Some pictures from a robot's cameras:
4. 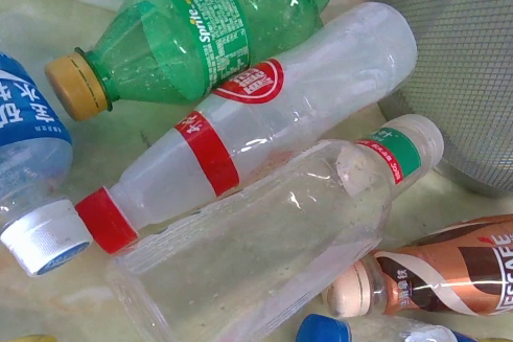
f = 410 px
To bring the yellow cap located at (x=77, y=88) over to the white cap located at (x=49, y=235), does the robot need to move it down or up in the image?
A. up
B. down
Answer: B
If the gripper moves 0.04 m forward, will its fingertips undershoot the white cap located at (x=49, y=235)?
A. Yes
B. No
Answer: A
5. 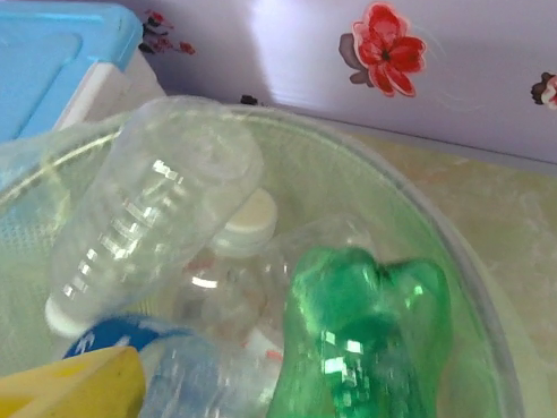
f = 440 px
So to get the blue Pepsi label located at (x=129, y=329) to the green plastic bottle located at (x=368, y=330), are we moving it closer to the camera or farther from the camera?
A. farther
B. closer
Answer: B
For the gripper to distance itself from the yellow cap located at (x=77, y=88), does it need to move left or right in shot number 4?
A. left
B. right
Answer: B
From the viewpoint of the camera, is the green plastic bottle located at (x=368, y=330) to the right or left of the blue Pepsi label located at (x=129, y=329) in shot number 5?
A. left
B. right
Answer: B
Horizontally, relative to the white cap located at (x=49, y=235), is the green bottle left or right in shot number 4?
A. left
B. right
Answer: B
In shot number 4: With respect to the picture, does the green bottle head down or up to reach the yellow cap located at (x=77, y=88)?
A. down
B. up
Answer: A
